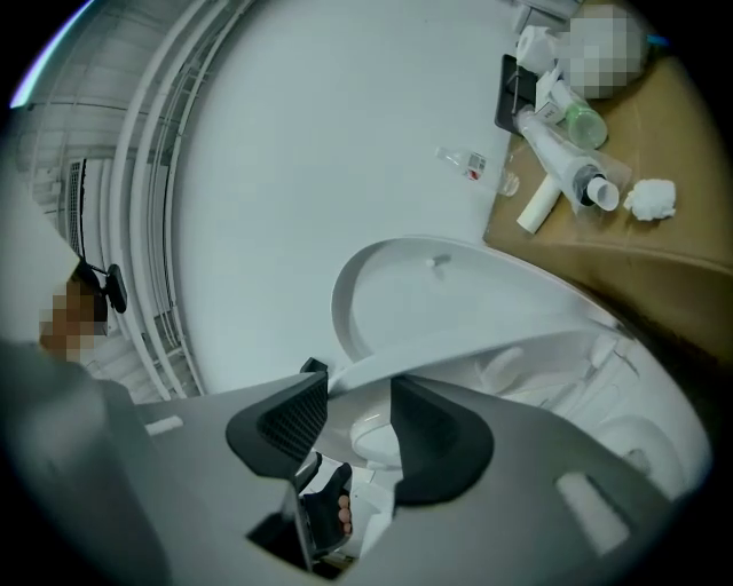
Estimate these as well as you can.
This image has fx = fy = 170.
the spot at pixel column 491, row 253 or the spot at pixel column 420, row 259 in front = the spot at pixel column 491, row 253
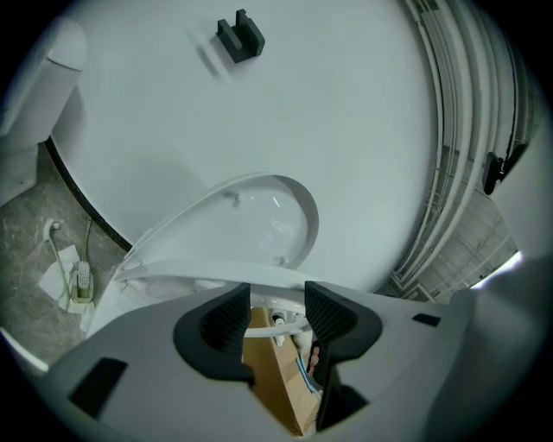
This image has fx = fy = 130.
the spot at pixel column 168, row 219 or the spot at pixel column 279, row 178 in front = the spot at pixel column 168, row 219
